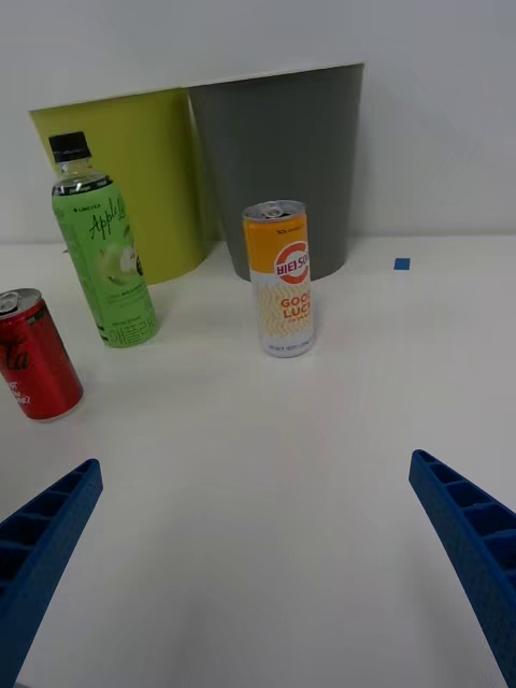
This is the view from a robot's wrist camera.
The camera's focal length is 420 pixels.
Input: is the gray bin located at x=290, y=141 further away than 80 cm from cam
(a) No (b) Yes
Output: a
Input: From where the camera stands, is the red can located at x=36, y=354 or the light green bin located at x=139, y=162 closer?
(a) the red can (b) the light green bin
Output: a
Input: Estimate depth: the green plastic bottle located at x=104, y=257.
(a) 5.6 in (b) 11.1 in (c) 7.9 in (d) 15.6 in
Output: d
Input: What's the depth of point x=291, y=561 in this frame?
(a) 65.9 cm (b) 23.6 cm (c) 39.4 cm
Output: b
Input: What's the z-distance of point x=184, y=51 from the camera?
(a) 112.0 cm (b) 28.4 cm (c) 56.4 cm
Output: c
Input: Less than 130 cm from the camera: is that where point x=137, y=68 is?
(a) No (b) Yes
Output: b
